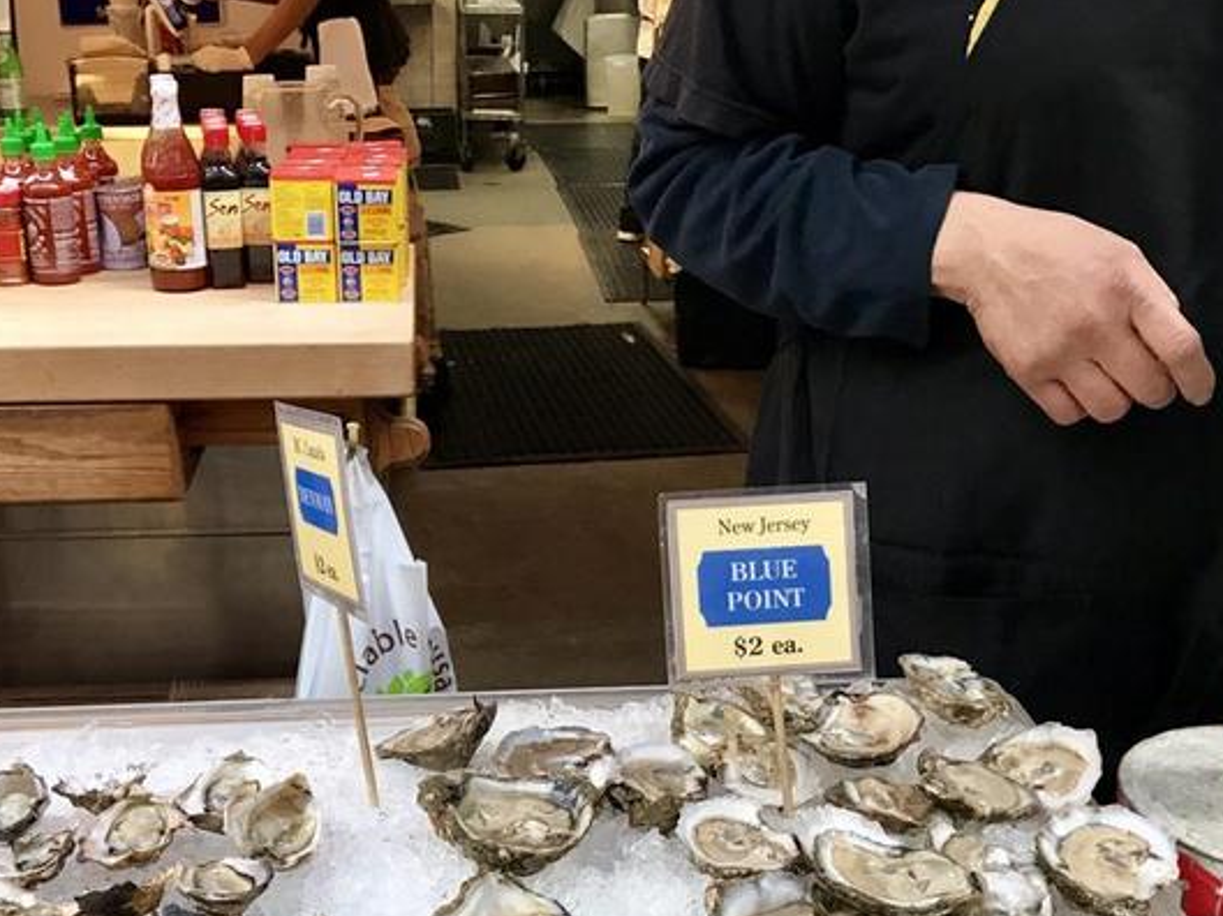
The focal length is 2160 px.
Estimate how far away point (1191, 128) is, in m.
1.452
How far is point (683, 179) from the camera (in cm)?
152.6
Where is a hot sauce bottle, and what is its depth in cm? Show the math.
Position in the image: (172, 195)
Edge pixels: (160, 72), (181, 290)
Span in pixels = √((181 - 160)² + (290 - 72)²) = 219 px
Actual span ≈ 22.2 cm
Distance from the camera = focal length × actual span / span in pixels = 2160 × 22.2 / 219 = 219.0 cm
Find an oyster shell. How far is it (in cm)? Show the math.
Position in the image: (507, 820)
Edge pixels: (421, 808), (588, 829)
Span in pixels = √((588 - 421)² + (829 - 808)²) = 168 px
Actual span ≈ 10.3 cm
Distance from the camera = focal length × actual span / span in pixels = 2160 × 10.3 / 168 = 132.4 cm
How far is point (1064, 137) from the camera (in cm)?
145.2
